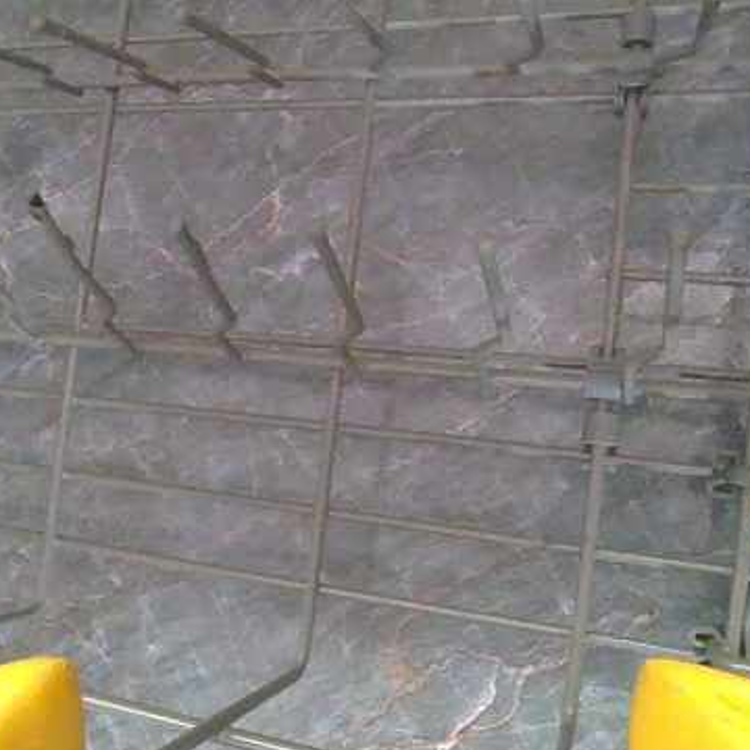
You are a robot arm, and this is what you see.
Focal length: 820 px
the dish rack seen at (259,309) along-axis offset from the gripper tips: 24.3 centimeters
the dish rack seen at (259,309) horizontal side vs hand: left
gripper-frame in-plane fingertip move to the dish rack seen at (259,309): left: 3.9 centimeters and down: 4.2 centimeters
